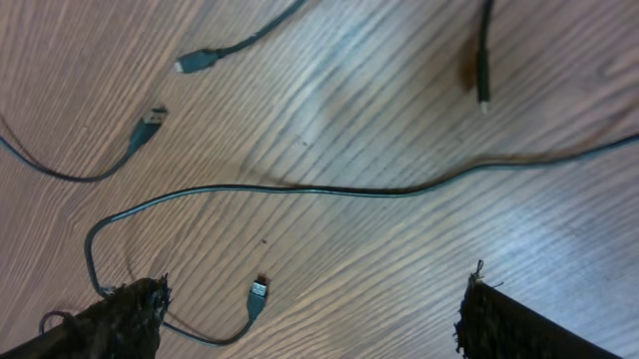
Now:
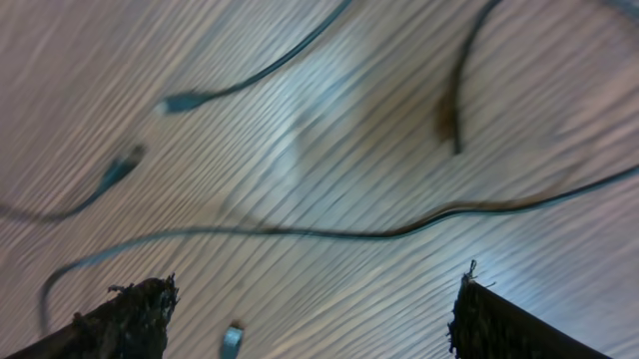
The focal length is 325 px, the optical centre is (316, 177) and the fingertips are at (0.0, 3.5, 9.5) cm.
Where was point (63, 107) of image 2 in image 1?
[90, 71]
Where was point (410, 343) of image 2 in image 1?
[433, 300]
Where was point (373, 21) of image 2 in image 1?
out of view
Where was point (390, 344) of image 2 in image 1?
[413, 300]
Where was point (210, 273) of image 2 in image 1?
[236, 229]
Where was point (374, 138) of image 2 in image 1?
[395, 87]
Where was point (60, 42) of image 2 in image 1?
[80, 5]
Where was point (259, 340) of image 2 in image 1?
[284, 293]
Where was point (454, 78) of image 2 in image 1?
[483, 15]
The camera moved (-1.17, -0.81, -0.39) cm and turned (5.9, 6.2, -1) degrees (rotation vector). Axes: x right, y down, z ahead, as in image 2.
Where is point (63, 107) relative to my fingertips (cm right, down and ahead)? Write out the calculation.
In image 1: (90, 71)
Lens distortion: small
With the camera's turn undone = (90, 71) rotated by (-5.9, -6.2, 1) degrees = (43, 95)
Shift in x = 43 - 63 = -20 px
Pixels from centre = 43 - 316 = -273 px
Depth = (focal length × move right - pixels from centre × move ahead) / shift = (325 × (-1.17) - (-273) × (-0.39)) / (-20) = (-380.25 - 106.47) / (-20) = -486.72 / (-20) = 24.3 cm
Right of the camera ≈ -19.2 cm
Down from the camera ≈ -5.4 cm
From the fingertips = (right, down, depth) - fingertips = (-19.2, -5.4, 24.3) - (0.0, 3.5, 9.5) = (-19.2, -8.9, 14.8) cm
If I closed now, would that point be between the fingertips? no
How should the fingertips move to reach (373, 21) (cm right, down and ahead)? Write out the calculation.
In image 1: out of view, so can't triangulate
Estimated depth ≈ 20.4 cm
Right of the camera = (x - centre x) × depth / focal length = (373 - 316) × 20.4 / 325 = 3.6 cm
Down from the camera = (y - centre y) × depth / focal length = (21 - 177) × 20.4 / 325 = -9.8 cm
From the fingertips = (right, down, depth) - fingertips = (3.6, -9.8, 20.4) - (0.0, 3.5, 9.5) = (3.6, -13.3, 10.9) cm
If I closed now, would that point be between the fingertips? no
